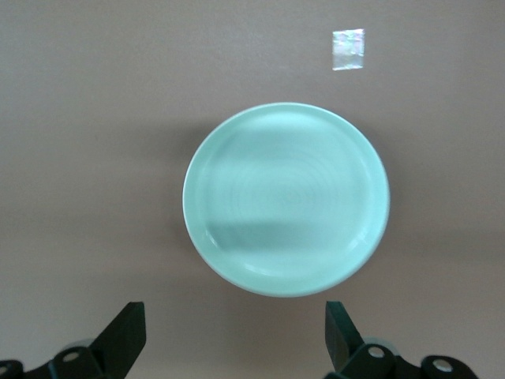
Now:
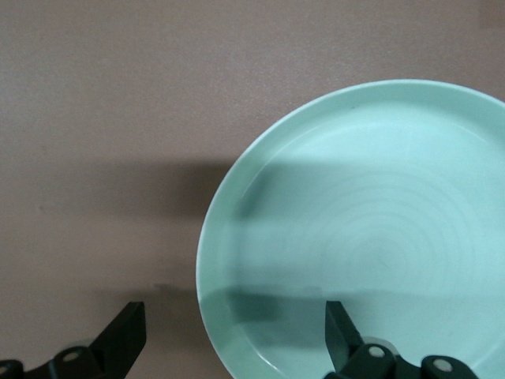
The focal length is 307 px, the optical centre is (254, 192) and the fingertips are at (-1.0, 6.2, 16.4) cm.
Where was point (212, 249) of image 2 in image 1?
[193, 186]
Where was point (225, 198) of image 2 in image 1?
[205, 150]
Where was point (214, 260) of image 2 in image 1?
[193, 197]
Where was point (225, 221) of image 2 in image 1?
[203, 165]
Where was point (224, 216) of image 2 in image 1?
[203, 162]
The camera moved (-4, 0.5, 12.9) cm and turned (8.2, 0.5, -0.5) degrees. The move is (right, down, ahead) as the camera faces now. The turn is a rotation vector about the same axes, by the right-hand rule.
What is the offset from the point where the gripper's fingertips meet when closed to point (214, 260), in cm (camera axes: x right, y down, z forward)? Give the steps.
Same point in image 1: (193, 197)
Lens distortion: small
Corrected for the turn = (193, 197) rotated by (-8.2, -0.5, 0.5) degrees = (189, 241)
Parallax in x = 189 - 214 = -25 px
Pixels from centre = 189 - 254 = -65 px
Depth = (focal length × move right - pixels from centre × move ahead) / parallax = (307 × (-4) - (-65) × 12.9) / (-25) = (-1228 - (-838.5)) / (-25) = -389.5 / (-25) = 15.6 cm
Right of the camera = (x - centre x) × depth / focal length = (214 - 254) × 15.6 / 307 = -2.0 cm
Down from the camera = (y - centre y) × depth / focal length = (260 - 192) × 15.6 / 307 = 3.5 cm
From the fingertips = (right, down, depth) - fingertips = (-2.0, 3.5, 15.6) - (-1.0, 6.2, 16.4) = (-1.0, -2.7, -0.8) cm
Between the fingers? no
